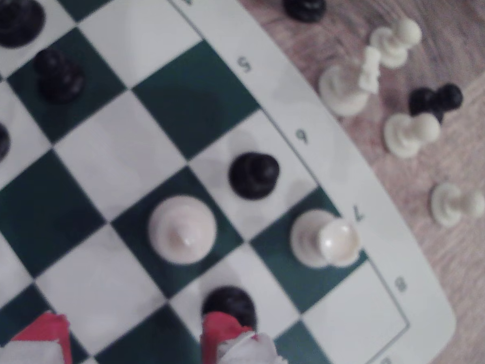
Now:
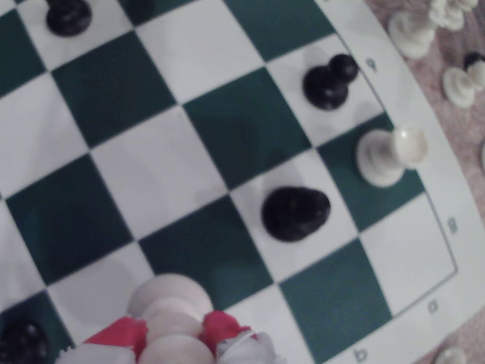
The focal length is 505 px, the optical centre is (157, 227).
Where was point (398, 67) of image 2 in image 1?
[331, 131]
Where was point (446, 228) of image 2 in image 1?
[394, 288]
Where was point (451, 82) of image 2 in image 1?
[393, 134]
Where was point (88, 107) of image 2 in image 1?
[26, 238]
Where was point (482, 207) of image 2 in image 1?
[433, 257]
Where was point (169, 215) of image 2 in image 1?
[117, 329]
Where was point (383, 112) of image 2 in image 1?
[317, 188]
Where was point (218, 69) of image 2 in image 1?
[142, 178]
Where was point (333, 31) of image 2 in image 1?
[258, 107]
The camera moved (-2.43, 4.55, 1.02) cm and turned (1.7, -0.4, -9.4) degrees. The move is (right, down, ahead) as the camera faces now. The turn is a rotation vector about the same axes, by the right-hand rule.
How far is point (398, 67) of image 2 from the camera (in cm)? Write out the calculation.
Match in image 1: (331, 131)
Lens distortion: too large to triangulate
Estimated depth ≈ 17.4 cm
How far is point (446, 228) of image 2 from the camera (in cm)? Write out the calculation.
Match in image 1: (394, 288)
Lens distortion: too large to triangulate
Estimated depth ≈ 16.9 cm
